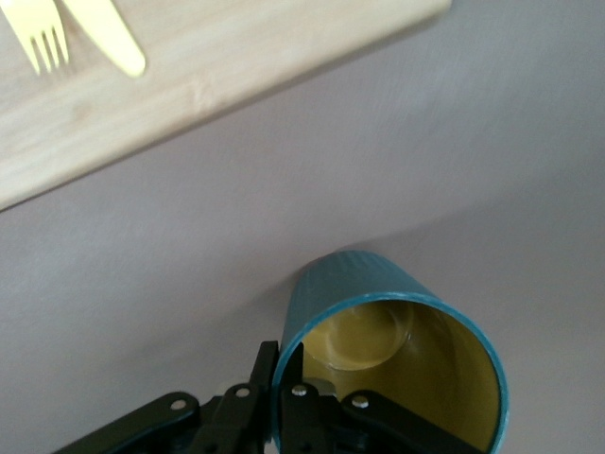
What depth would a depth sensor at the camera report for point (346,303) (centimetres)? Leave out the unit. 12.2
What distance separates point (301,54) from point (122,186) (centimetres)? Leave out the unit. 12.9
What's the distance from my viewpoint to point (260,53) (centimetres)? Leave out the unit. 19.4
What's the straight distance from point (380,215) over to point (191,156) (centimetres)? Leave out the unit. 11.7
